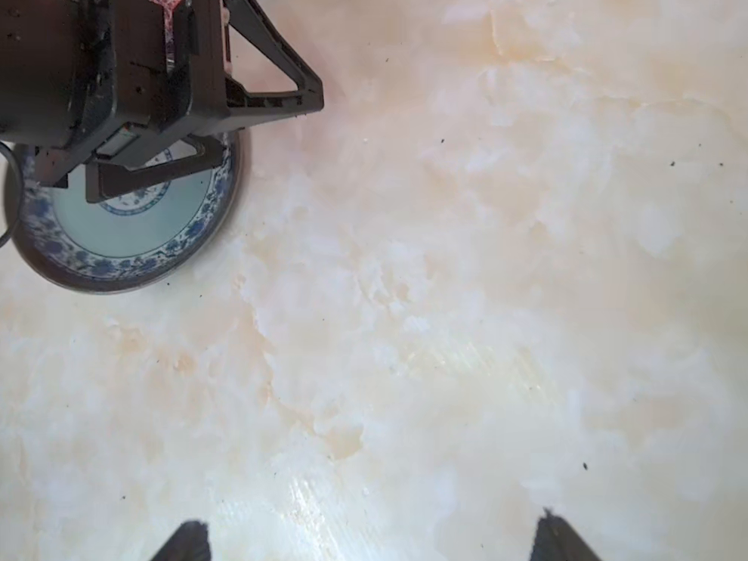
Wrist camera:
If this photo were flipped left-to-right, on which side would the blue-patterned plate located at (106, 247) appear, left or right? right
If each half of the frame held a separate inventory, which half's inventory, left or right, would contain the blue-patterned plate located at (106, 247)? left
